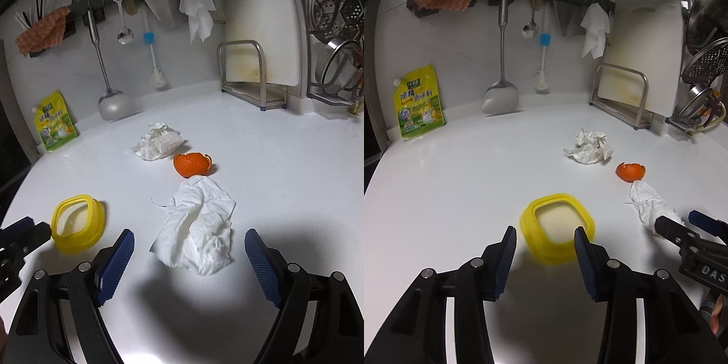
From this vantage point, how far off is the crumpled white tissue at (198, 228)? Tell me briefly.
About 129 millimetres from the camera.
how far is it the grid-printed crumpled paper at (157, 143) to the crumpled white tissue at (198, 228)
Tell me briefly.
Somewhere around 136 millimetres.
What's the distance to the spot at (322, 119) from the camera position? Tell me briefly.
Maybe 284 millimetres.
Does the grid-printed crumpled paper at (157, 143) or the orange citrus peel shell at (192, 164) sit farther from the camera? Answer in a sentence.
The grid-printed crumpled paper is more distant.
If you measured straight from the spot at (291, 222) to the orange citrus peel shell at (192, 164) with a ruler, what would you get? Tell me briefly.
Looks like 120 millimetres.
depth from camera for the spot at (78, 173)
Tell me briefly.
279 millimetres.
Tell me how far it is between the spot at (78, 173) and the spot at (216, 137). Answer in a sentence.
That's roughly 254 millimetres.
